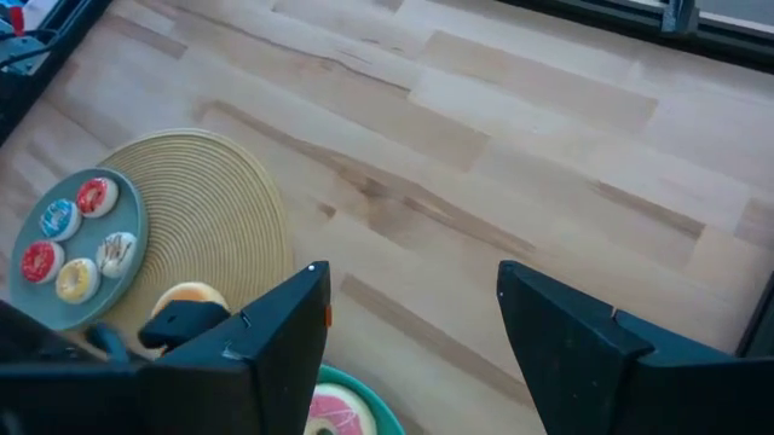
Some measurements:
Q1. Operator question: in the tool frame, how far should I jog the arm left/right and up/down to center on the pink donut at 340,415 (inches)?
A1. 1.8 left, then 7.5 down

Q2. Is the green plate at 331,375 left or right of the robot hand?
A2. left

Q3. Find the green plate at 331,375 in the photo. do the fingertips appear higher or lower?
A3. higher

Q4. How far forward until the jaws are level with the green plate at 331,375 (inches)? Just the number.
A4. 6.3

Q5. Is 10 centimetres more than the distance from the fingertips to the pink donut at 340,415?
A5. no

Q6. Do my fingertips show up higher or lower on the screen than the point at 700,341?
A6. higher

